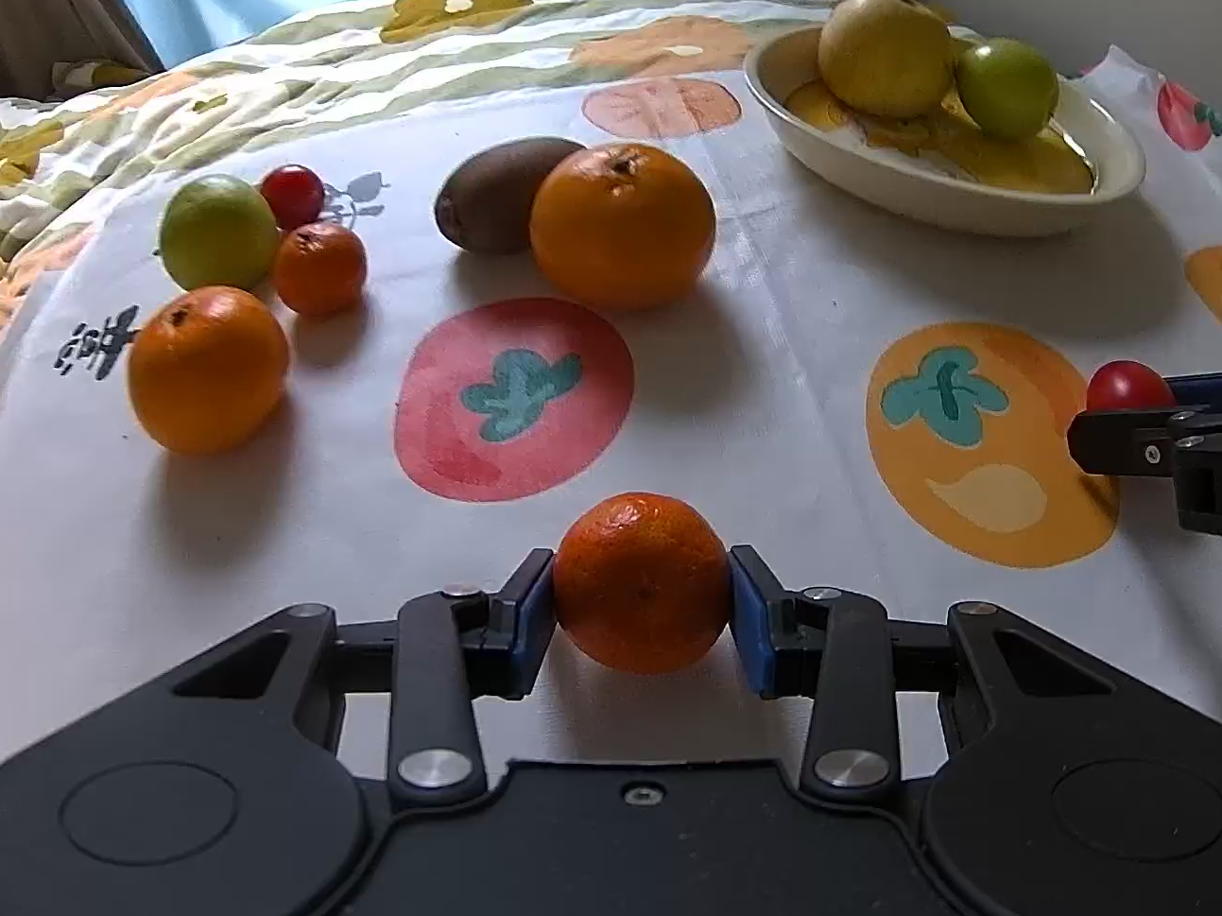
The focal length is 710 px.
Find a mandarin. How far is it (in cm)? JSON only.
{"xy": [643, 583], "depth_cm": 13.0}
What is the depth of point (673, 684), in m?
0.16
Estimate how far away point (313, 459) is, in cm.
20.3
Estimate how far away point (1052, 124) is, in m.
0.32
